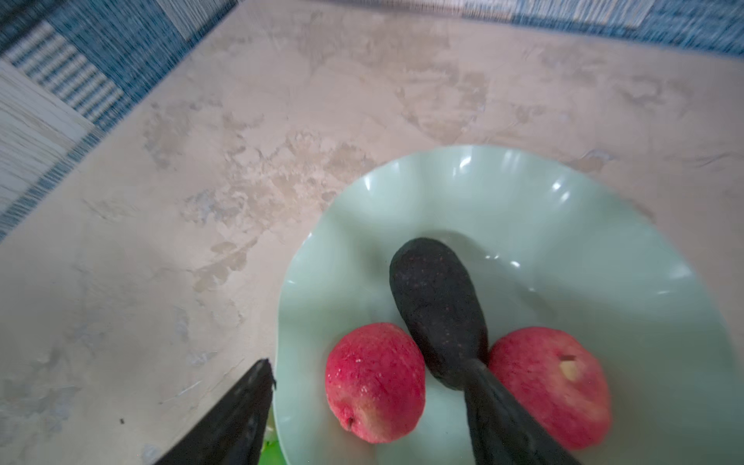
Prompt: In the camera's view, which direction should the gripper travel to reach the dark avocado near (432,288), right or left?
Response: right

Prompt: To get the pale mint-green bowl near (569,262) out of the picture by the shortest sideways route, do I slide it left or right?
Response: right

Prompt: If someone wants the gripper to touch the dark avocado, which way, left or right, should they move it in the camera's view?
Response: right

